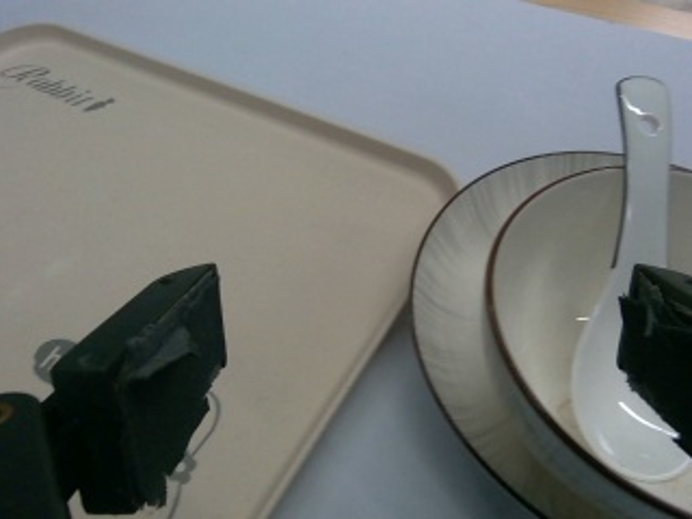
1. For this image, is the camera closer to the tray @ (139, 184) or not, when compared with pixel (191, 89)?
yes
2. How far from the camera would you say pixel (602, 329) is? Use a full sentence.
The range from the camera to pixel (602, 329) is 0.159 m.
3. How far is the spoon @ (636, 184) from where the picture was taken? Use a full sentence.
The camera sees the spoon @ (636, 184) at a depth of 0.152 m.
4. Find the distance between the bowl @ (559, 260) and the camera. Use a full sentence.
The bowl @ (559, 260) sits 0.160 m from the camera.
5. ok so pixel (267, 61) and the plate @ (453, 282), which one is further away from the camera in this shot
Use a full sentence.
For pixel (267, 61) versus the plate @ (453, 282), the deeper object is pixel (267, 61).
